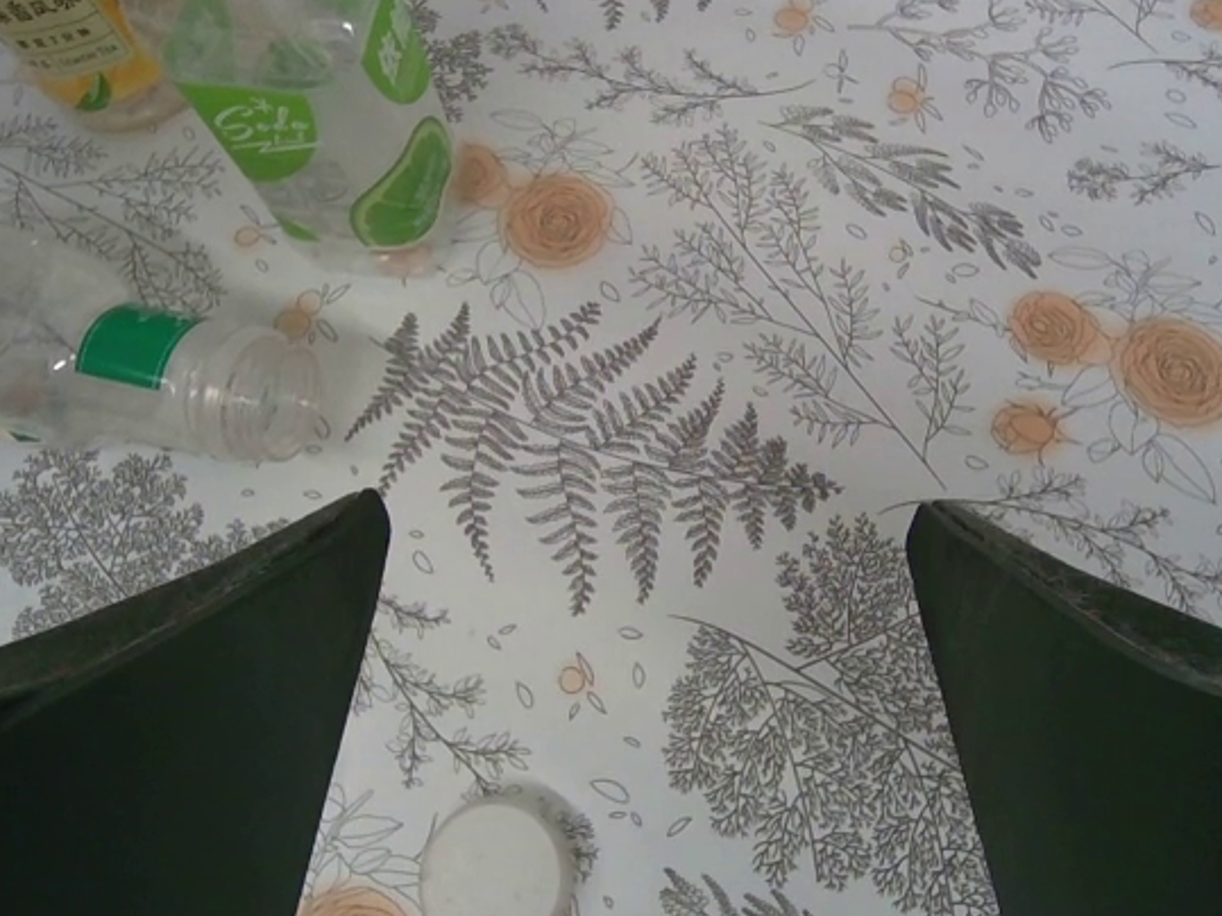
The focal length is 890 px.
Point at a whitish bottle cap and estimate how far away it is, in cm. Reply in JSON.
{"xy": [495, 864], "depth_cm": 23.0}
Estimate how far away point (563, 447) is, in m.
0.29
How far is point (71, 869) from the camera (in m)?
0.07
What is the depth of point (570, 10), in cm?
36.0
